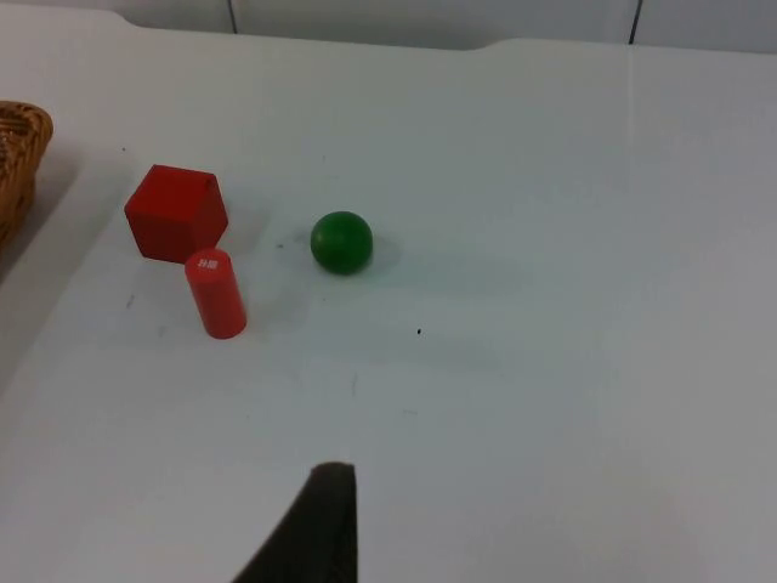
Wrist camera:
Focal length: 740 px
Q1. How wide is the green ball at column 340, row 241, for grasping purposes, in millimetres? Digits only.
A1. 44

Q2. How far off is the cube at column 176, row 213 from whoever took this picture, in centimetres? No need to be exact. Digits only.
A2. 51

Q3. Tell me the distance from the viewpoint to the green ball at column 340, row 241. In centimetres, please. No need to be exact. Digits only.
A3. 51

